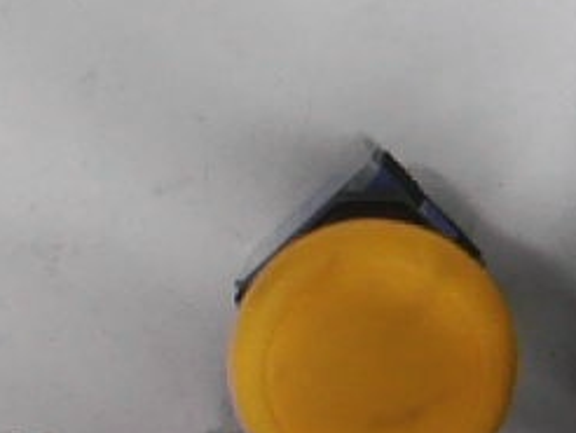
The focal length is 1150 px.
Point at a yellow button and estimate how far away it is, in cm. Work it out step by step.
Location: (375, 352)
Endpoints: (236, 334), (511, 389)
Apparent size = √((511 − 236)² + (389 − 334)²) = 280 px
Real size ≈ 3.7 cm
Distance = focal length × real size ÷ apparent size = 1150 × 3.7 ÷ 280 = 15.2 cm
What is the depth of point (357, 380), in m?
0.151
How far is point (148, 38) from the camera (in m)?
0.216
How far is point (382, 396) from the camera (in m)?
0.151
